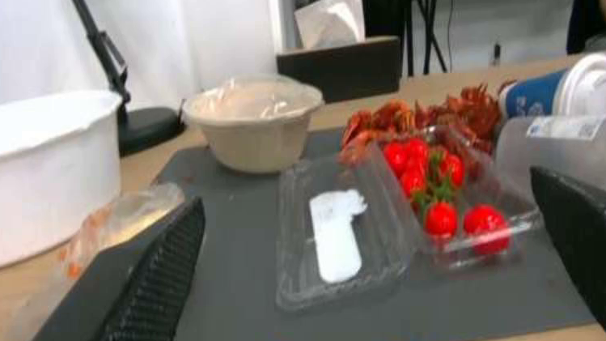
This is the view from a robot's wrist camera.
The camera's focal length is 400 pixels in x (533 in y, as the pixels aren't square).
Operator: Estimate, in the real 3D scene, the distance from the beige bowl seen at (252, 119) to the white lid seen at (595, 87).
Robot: 352 millimeters
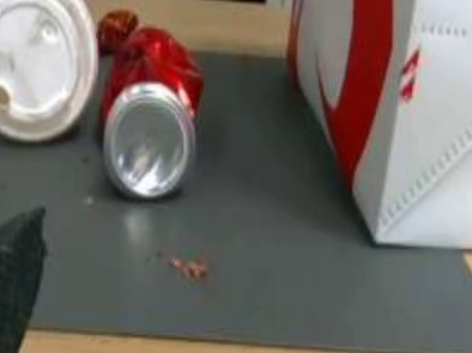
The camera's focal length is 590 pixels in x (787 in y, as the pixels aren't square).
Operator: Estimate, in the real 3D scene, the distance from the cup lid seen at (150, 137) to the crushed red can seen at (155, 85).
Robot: 24 millimeters
